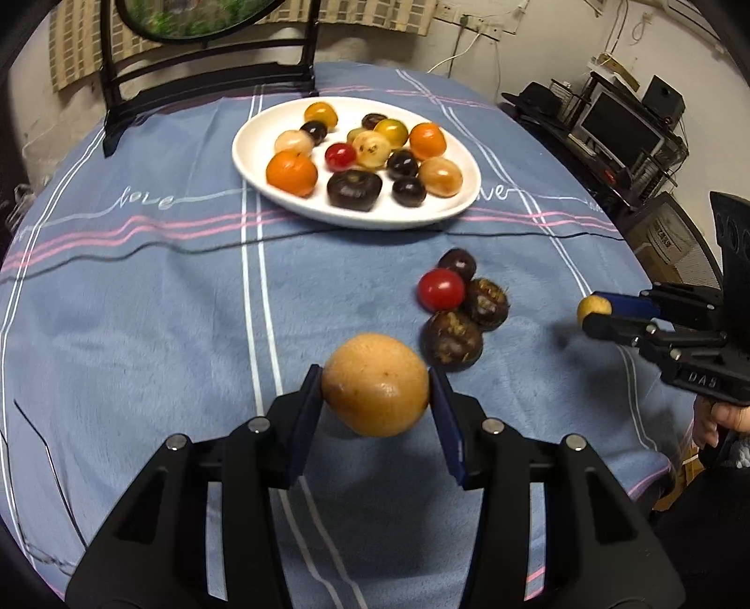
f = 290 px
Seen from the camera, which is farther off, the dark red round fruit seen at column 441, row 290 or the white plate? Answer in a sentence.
The white plate, it's more distant.
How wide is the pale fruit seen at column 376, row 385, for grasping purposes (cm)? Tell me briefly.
Just about 4.3 centimetres.
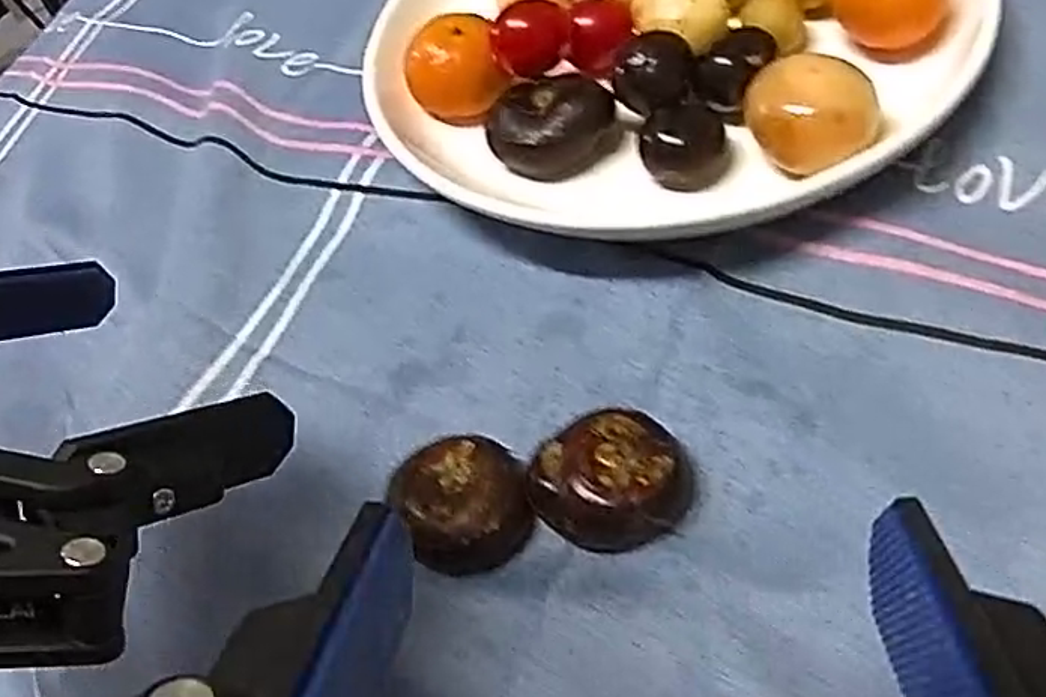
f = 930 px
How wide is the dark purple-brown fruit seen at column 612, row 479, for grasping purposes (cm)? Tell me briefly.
Just about 4.1 centimetres.
